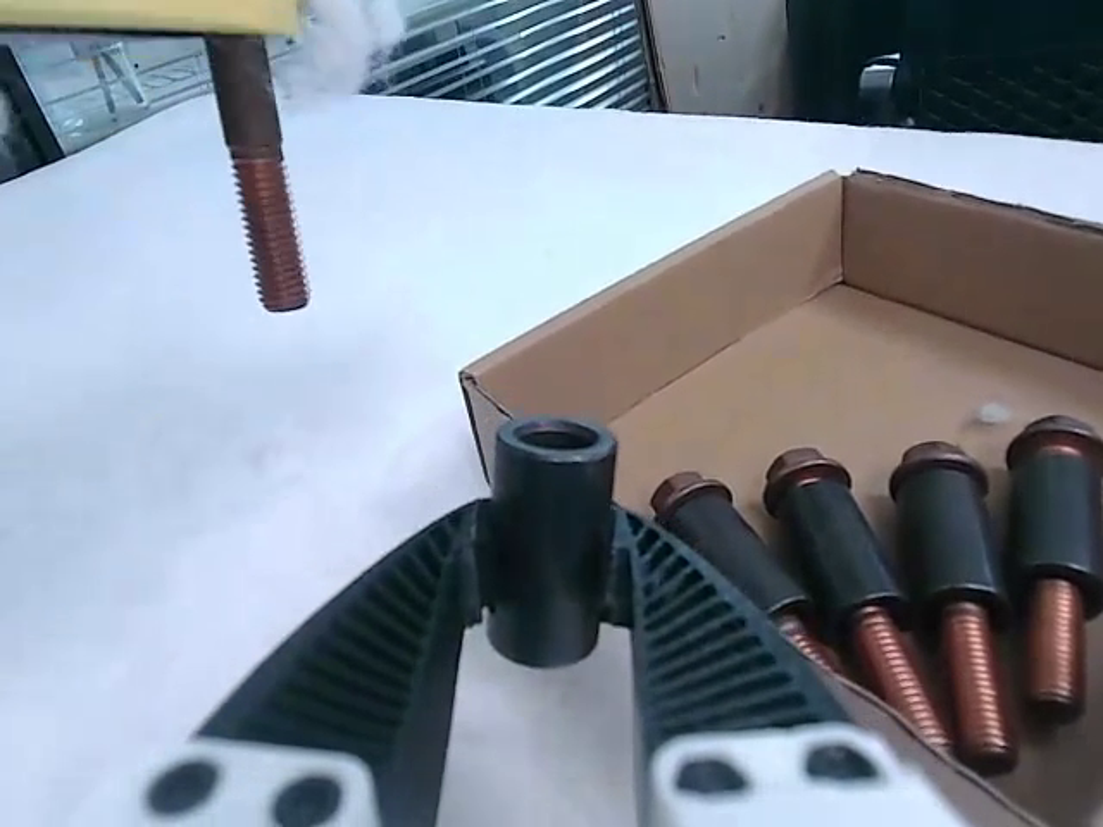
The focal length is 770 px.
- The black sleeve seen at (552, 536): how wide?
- 1.8cm
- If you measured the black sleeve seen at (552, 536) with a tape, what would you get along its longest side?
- 4.0cm
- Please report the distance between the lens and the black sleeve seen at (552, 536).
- 11.8cm
